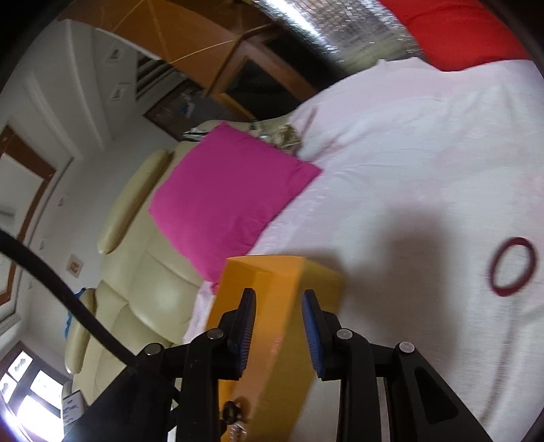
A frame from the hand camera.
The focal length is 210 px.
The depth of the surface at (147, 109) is 321.3 centimeters.
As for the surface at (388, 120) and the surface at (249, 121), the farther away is the surface at (249, 121).
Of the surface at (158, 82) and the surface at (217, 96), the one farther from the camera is the surface at (158, 82).
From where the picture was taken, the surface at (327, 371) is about 6.6 centimeters away.
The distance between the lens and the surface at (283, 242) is 37.6 centimeters.
